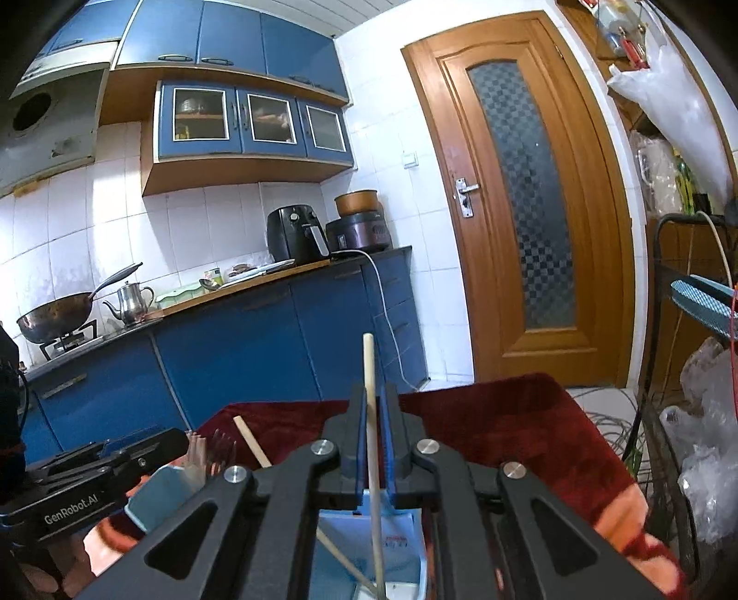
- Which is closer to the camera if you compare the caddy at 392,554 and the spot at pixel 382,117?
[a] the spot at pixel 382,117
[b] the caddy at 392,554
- [b] the caddy at 392,554
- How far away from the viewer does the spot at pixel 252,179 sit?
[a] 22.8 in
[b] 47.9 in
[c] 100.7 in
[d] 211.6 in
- [b] 47.9 in
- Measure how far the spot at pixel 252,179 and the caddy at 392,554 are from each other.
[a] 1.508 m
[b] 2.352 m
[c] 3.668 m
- [a] 1.508 m
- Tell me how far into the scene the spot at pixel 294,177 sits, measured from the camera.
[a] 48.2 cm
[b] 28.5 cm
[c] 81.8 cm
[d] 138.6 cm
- [d] 138.6 cm
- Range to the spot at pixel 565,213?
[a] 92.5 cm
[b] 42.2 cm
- [a] 92.5 cm
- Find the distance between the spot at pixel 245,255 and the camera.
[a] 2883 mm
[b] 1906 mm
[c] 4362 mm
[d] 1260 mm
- [d] 1260 mm
